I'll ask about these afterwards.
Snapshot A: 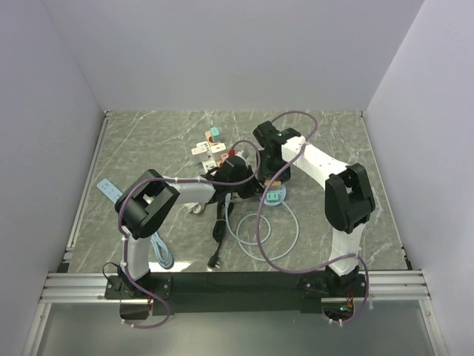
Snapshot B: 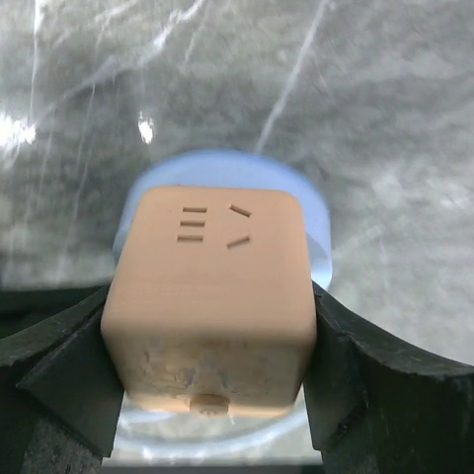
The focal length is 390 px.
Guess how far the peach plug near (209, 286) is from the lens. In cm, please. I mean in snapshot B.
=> About 10.4 centimetres from the camera.
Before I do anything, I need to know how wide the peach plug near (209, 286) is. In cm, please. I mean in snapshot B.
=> About 5.6 centimetres, judging by the image.
